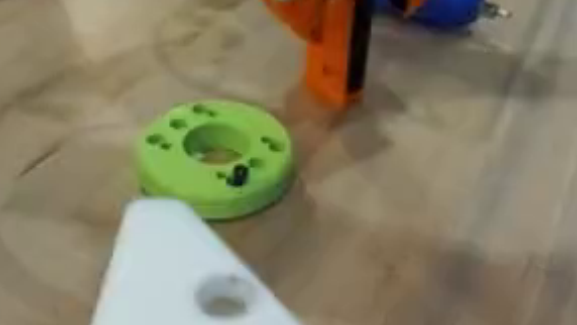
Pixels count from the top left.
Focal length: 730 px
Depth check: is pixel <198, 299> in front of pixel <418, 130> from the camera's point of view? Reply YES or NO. YES
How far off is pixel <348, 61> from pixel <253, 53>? 3.8 inches
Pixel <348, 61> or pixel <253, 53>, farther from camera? pixel <253, 53>
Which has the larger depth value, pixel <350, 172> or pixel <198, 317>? pixel <350, 172>
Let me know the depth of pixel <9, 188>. 16.3 inches
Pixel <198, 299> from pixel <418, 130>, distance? 14.0 inches
